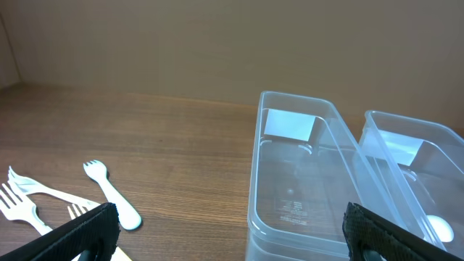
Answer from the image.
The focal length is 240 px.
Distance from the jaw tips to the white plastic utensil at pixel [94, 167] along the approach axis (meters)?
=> ~0.220 m
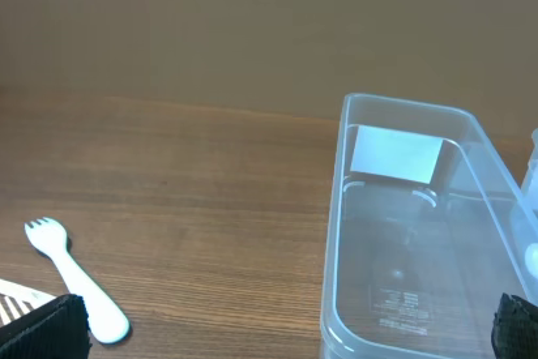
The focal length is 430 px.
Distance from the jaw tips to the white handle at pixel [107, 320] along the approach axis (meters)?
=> ~0.136 m
